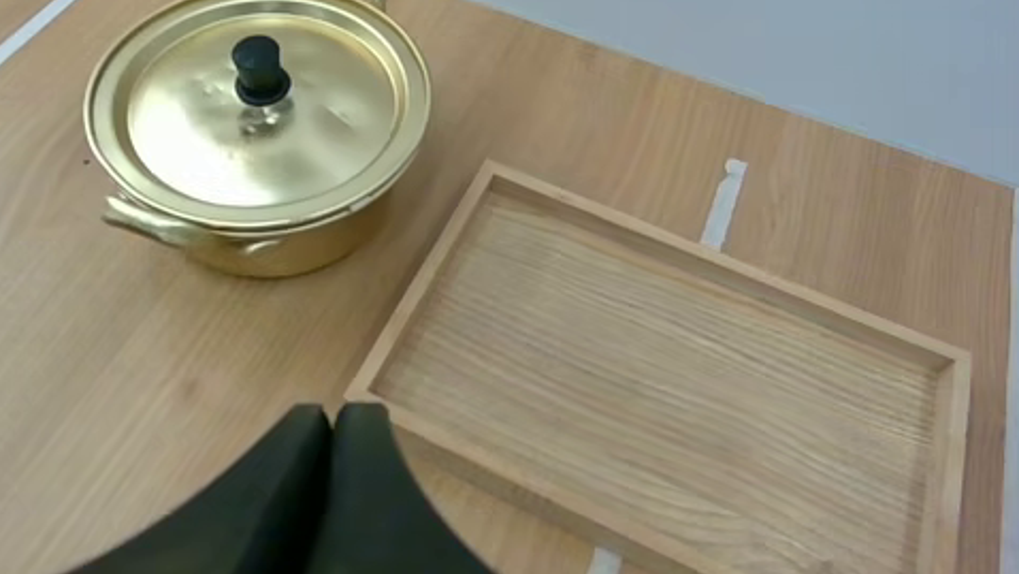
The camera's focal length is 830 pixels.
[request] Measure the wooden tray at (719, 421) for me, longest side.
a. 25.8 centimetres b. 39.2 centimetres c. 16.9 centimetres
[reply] a
